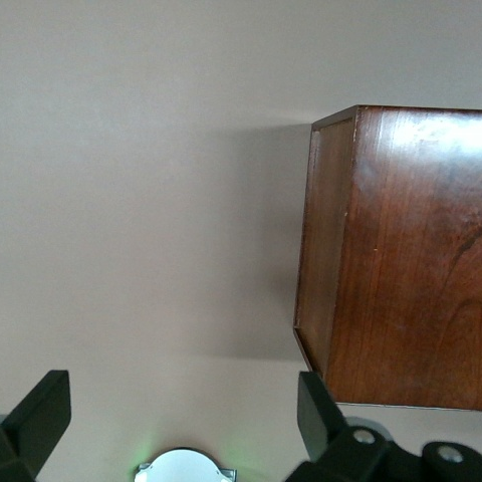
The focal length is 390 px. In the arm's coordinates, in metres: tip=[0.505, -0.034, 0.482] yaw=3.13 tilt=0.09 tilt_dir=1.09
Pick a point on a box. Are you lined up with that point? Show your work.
Box: pixel (425, 251)
Where the gripper would land: (214, 232)
Error right in the picture ≈ 0.238 m
Error up in the picture ≈ 0.005 m, after correcting for the viewing angle (in raw pixels, the point is below the landing spot)
Picture right, in the arm's axes = (cos(yaw), sin(yaw)) = (cos(3.13), sin(3.13)) = (-1.000, 0.012)
Picture up, in the arm's axes = (-sin(yaw), cos(yaw)) = (-0.012, -1.000)
Move = error right * picture right + error up * picture up = 0.238 * (-1.000, 0.012) + 0.005 * (-0.012, -1.000) = (-0.238, -0.002) m
Goal = tip + move = (0.505, -0.034) + (-0.238, -0.002) = (0.267, -0.036) m
Distance to move = sqrt((-0.238)^2 + (-0.002)^2) = 0.238 m
Lined up (within 0.02 m)? 0.238 >= 0.02, so no
